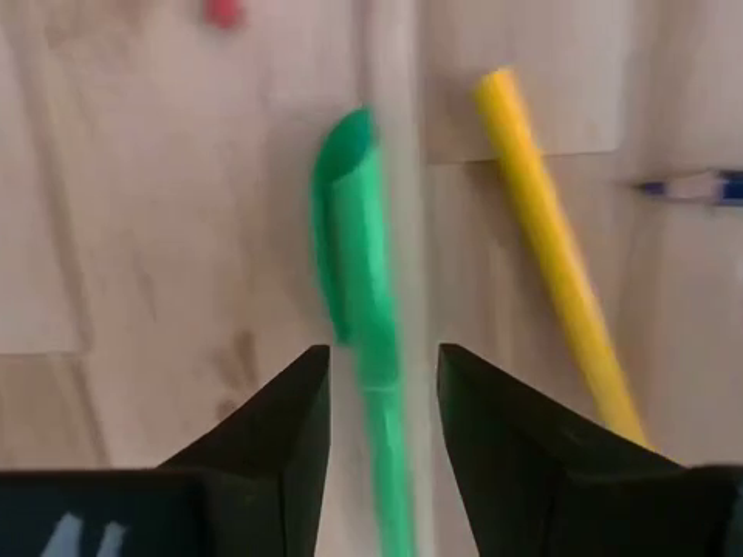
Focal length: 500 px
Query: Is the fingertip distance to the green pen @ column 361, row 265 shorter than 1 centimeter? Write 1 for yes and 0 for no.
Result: 0
